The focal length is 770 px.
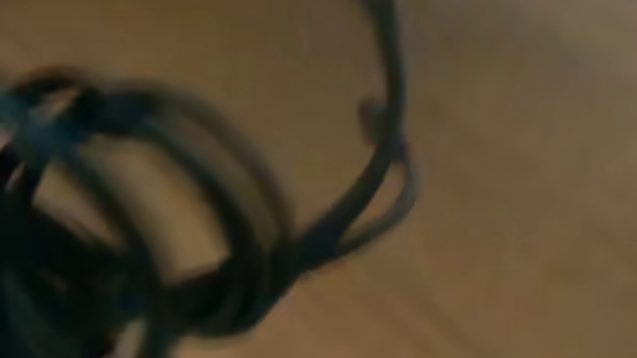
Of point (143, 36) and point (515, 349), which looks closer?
point (515, 349)

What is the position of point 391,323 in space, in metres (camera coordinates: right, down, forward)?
(0.048, 0.092, 0.489)

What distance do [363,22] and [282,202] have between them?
0.538ft

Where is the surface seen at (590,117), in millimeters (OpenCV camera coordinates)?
(194, -44, 532)

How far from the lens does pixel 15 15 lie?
671mm

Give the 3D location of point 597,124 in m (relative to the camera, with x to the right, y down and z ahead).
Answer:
(0.198, -0.039, 0.529)

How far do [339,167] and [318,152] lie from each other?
0.80 inches

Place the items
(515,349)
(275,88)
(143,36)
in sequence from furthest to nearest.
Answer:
1. (143,36)
2. (275,88)
3. (515,349)

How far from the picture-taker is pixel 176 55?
62.2cm

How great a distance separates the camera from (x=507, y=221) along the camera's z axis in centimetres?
50.7

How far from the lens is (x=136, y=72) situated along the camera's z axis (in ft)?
2.036

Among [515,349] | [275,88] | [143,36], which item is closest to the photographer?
[515,349]

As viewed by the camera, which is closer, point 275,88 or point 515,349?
point 515,349

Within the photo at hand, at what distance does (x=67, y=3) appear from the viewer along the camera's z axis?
26.28 inches

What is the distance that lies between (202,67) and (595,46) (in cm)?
30.1

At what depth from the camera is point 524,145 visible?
0.531m

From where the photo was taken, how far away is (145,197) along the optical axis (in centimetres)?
56.3

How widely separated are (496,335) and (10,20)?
0.474 meters

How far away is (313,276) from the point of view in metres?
0.514

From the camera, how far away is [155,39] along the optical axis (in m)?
0.633

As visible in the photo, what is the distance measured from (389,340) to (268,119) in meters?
0.191

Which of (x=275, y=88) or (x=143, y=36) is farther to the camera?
(x=143, y=36)

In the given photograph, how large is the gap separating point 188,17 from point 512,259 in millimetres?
328
